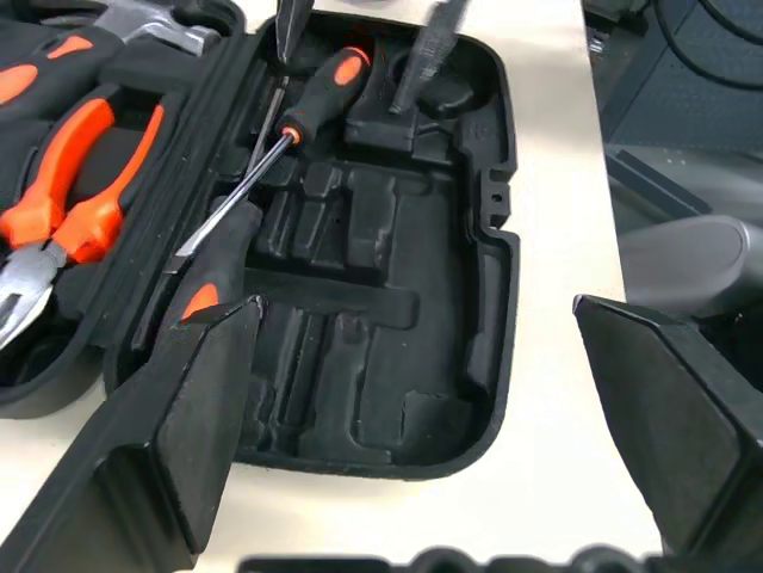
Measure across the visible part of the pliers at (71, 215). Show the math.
Real size ≈ 4.2 cm
Endpoints: (27, 189), (114, 241)
Size in pixels = sqrt((114 - 27)^2 + (241 - 189)^2) = 101 px
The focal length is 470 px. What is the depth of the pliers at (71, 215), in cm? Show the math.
Distance = focal length * real size / size in pixels = 470 * 4.2 / 101 = 19.5 cm
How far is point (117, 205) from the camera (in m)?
0.193
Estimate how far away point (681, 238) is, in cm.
38.2
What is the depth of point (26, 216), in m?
0.183
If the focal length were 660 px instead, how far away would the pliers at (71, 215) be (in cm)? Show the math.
Distance = focal length * real size / size in pixels = 660 * 4.2 / 101 = 27.4 cm
